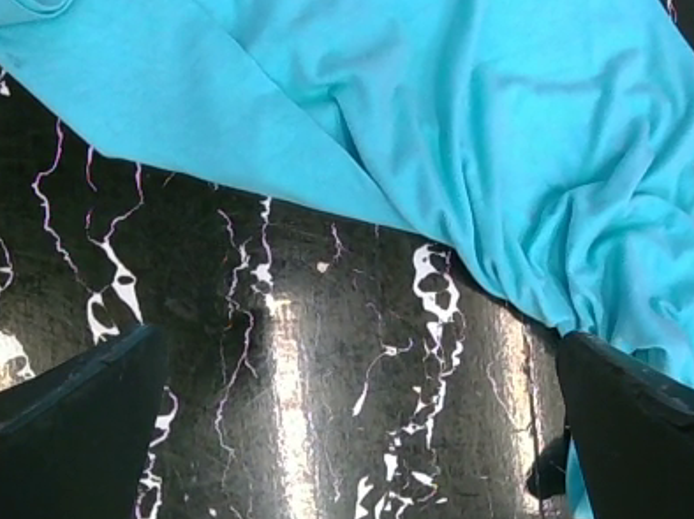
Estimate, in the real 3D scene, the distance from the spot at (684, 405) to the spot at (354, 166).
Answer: 255mm.
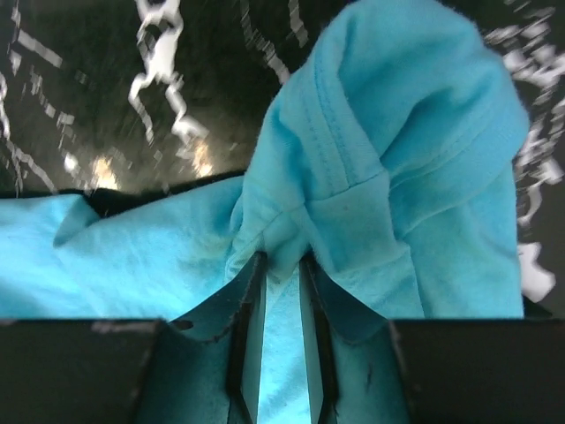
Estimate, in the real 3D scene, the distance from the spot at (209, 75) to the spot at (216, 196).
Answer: 46mm.
